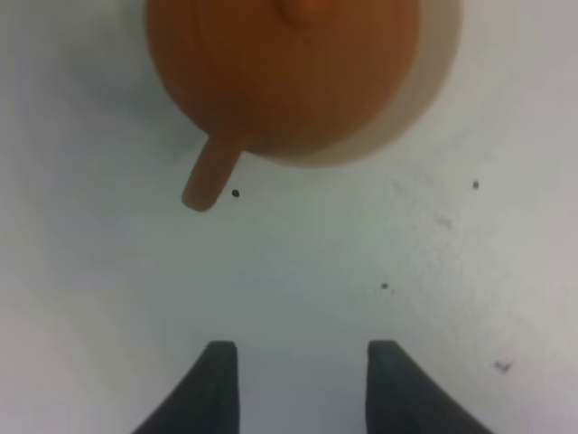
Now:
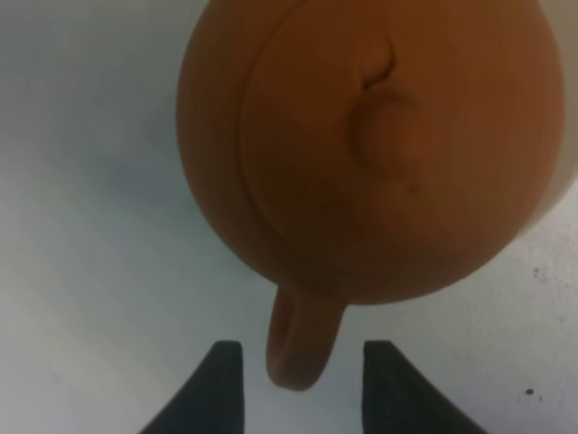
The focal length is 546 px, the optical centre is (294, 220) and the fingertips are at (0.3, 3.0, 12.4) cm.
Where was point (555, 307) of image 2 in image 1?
[410, 217]
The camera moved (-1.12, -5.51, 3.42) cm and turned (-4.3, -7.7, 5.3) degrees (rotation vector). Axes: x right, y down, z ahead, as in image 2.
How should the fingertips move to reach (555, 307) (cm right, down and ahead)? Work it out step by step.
Match in image 1: (410, 217)
Lens distortion: small
With the camera's turn undone = (410, 217) rotated by (4.3, 7.7, -5.3) degrees = (487, 160)
Shift in y = 160 - 307 = -147 px
Pixels from centre = 160 - 220 = -60 px
Depth = (focal length * move down - pixels from centre * move ahead) / shift = (546 * (-5.51) - (-60) * 3.42) / (-147) = (-3008.46 - (-205.2)) / (-147) = -2803.26 / (-147) = 19.1 cm
Right of the camera = (x - centre x) * depth / focal length = (555 - 294) * 19.1 / 546 = 9.1 cm
Down from the camera = (y - centre y) * depth / focal length = (307 - 220) * 19.1 / 546 = 3.0 cm
Offset = (right, down, depth) - fingertips = (9.1, 3.0, 19.1) - (0.3, 3.0, 12.4) = (8.8, 0.0, 6.7) cm
Between the fingers? no
